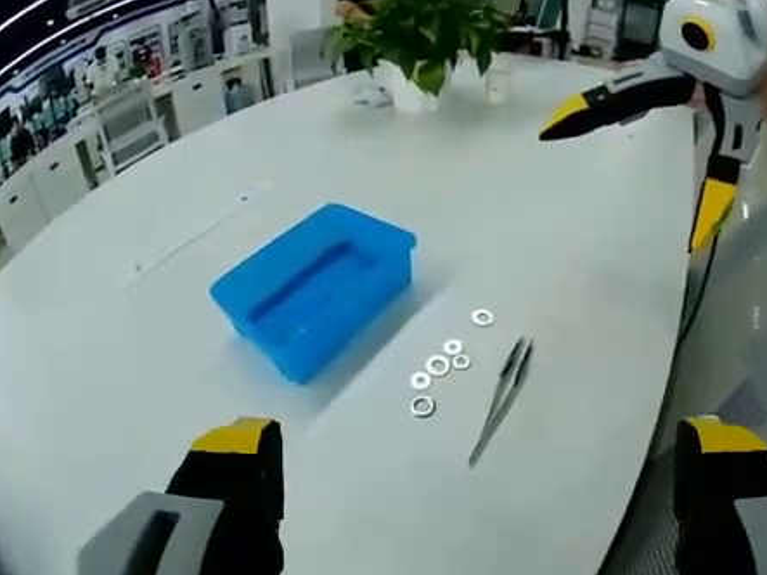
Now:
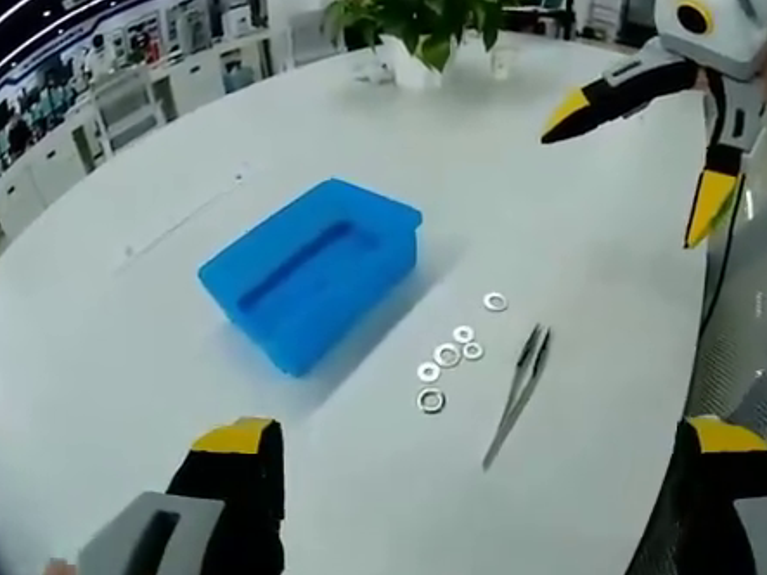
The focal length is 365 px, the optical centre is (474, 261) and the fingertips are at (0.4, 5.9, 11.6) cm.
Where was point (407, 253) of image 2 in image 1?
[403, 272]
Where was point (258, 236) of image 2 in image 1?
[267, 255]
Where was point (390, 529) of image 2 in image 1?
[384, 523]
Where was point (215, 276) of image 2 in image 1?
[226, 291]
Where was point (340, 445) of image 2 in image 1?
[339, 447]
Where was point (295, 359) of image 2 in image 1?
[300, 368]
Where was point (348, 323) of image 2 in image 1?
[348, 335]
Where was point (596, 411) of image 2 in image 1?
[573, 417]
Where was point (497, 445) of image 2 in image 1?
[481, 448]
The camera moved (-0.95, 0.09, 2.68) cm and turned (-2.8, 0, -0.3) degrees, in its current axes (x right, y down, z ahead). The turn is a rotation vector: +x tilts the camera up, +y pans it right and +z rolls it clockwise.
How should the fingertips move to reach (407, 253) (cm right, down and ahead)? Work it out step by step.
Match in image 1: (403, 272)
Lens distortion: small
Corrected for the turn = (403, 272) rotated by (2.8, 0, 0.3) degrees = (403, 254)
Parallax in x = 403 − 407 = -4 px, too small to triangulate
Depth ≈ 30.6 cm
Right of the camera = (x − centre x) × depth / focal length = (407 − 474) × 30.6 / 365 = -5.6 cm
Down from the camera = (y − centre y) × depth / focal length = (253 − 261) × 30.6 / 365 = -0.7 cm
Offset = (right, down, depth) − fingertips = (-5.6, -0.7, 30.6) − (0.4, 5.9, 11.6) = (-6.0, -6.6, 19.0) cm
Between the fingers? no
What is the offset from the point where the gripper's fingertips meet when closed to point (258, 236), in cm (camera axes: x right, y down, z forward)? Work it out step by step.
Match in image 1: (267, 255)
Lens distortion: too large to triangulate
Depth ≈ 28.3 cm
Right of the camera ≈ -19.1 cm
Down from the camera ≈ -2.2 cm
Offset = (right, down, depth) − fingertips = (-19.1, -2.2, 28.3) − (0.4, 5.9, 11.6) = (-19.5, -8.1, 16.7) cm
Between the fingers? no
